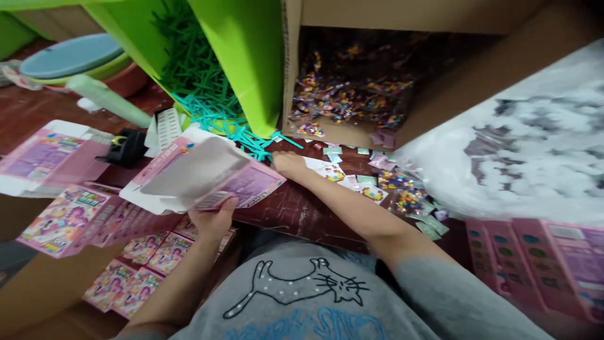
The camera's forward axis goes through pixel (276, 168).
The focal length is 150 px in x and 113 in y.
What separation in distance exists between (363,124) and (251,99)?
0.358 meters

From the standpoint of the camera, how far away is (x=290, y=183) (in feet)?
1.395

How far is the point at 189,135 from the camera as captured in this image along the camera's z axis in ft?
1.379

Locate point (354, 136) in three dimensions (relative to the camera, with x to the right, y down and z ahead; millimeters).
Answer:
(242, -134, 469)

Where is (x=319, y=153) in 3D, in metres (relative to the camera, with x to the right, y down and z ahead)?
(0.131, -0.064, 0.462)

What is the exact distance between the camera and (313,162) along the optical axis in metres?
0.444

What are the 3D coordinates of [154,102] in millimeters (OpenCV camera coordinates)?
(-481, -349, 591)

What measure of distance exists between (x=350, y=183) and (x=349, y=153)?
12.3 centimetres

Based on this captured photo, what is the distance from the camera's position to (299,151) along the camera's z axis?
0.475 metres

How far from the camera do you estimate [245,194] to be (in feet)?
0.921

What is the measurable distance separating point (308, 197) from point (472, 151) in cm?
55.7

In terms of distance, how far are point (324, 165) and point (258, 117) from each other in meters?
0.270

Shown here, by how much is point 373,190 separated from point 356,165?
0.333 ft

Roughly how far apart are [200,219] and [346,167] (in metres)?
0.402

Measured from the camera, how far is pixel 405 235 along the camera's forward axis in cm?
23.1

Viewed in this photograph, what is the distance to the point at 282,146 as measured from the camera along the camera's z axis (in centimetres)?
48.1

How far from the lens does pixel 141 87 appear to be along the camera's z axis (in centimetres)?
59.2

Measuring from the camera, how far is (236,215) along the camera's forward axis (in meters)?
0.399
